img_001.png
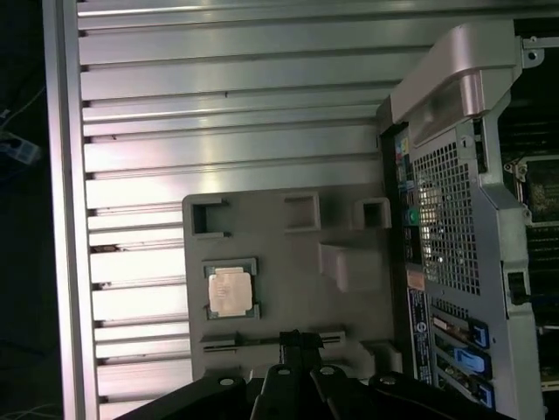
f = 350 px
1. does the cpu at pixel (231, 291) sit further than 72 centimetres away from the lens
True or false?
false
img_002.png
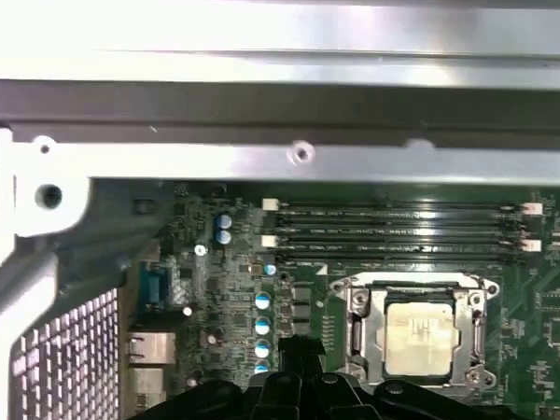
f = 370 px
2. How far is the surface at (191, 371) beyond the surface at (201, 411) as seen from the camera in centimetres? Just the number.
13.0
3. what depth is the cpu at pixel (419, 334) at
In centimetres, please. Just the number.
21.9
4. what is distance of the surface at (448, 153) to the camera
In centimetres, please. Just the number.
7.3
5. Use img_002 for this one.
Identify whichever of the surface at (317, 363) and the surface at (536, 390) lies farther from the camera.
surface at (536, 390)
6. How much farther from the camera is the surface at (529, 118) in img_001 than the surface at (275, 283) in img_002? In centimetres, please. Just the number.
14.2
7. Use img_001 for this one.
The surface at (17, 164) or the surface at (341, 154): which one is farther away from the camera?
surface at (17, 164)
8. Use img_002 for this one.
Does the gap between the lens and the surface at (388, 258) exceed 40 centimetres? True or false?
false
